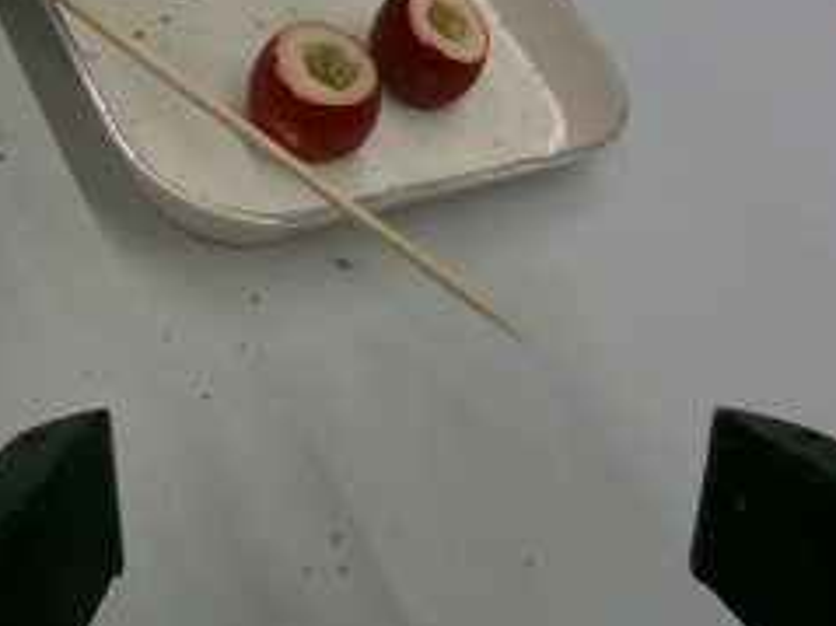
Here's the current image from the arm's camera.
What would you say the width of the cored red fruit at 316,82 is? Answer: 1.1 in.
camera to the tray distance pls Answer: 8.9 in.
The cored red fruit at 316,82 — depth? Answer: 6.7 in.
